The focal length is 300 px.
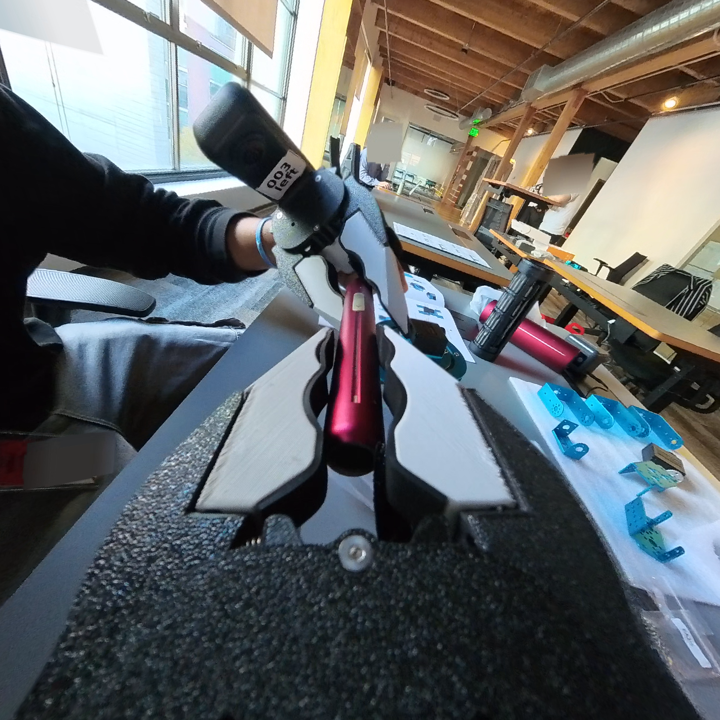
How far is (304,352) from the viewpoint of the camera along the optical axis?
0.112 meters

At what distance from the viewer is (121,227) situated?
37.3cm

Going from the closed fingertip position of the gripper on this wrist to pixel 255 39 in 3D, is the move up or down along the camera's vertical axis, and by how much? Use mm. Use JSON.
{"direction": "up", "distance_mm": 2688}

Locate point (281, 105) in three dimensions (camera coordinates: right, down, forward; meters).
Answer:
(-1.026, -3.337, 3.962)

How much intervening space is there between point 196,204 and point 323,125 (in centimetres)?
477.9

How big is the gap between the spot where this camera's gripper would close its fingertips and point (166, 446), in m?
0.207

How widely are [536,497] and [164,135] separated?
312.8 centimetres

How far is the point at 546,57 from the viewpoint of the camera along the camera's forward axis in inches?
192.96

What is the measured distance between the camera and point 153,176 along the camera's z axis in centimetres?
219.7

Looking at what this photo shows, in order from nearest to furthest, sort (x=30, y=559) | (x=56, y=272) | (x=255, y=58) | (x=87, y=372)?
1. (x=30, y=559)
2. (x=87, y=372)
3. (x=56, y=272)
4. (x=255, y=58)

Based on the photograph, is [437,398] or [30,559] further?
[30,559]

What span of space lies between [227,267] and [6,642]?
35.6 cm

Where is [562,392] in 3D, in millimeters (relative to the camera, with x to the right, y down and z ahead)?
(340, 55, 506)

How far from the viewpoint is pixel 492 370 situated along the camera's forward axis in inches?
21.19

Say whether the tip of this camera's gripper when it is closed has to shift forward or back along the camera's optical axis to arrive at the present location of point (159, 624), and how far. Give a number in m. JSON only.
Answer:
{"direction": "back", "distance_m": 0.109}

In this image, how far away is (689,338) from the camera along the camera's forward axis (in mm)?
1362

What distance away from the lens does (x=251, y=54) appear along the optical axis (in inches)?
114.87

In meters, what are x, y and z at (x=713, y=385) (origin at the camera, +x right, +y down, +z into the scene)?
(1.992, 0.145, 1.701)

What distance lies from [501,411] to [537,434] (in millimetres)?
53

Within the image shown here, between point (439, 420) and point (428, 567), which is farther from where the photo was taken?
point (439, 420)

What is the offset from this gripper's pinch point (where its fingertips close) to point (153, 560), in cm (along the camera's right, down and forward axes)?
(-3.6, 5.1, -9.8)

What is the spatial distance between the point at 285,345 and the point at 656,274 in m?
4.271

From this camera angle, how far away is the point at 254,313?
1.870 meters

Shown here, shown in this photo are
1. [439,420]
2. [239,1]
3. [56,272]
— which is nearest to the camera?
[439,420]

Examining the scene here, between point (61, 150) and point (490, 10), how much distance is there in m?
6.522

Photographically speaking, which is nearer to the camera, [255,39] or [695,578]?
[695,578]

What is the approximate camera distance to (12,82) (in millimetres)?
1315
